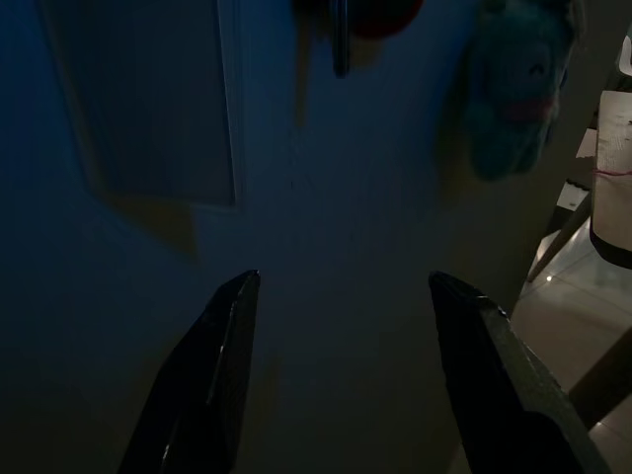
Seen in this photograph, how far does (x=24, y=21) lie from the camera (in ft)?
0.34

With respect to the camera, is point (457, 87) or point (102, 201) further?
point (457, 87)

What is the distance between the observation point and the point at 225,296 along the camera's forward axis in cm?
9.2

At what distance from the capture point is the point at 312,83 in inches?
6.46

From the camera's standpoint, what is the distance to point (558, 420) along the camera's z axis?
0.06 metres

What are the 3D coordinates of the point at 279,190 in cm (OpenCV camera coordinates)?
(-1.7, -2.2, 18.3)

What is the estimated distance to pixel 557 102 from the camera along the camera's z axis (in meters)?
0.23

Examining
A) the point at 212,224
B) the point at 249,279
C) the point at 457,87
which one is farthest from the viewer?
the point at 457,87

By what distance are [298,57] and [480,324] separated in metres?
0.12

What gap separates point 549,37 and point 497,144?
0.197ft

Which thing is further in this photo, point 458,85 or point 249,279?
point 458,85

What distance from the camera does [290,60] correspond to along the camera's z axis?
0.494 ft

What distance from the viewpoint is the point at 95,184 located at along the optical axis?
0.431 feet

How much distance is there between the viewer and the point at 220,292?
9.5 cm

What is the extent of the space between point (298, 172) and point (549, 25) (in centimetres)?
15.9

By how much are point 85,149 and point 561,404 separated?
0.14 metres

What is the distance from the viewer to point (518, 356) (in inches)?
2.82

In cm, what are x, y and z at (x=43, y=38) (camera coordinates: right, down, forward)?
(-7.4, -5.4, 10.5)

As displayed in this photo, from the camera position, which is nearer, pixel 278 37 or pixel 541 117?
pixel 278 37

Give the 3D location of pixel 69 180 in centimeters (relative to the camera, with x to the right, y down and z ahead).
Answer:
(-8.0, -1.9, 12.7)

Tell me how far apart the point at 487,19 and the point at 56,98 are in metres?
0.22

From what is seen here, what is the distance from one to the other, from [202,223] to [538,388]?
0.13 metres

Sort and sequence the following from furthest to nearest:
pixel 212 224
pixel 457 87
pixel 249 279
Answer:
pixel 457 87 > pixel 212 224 > pixel 249 279
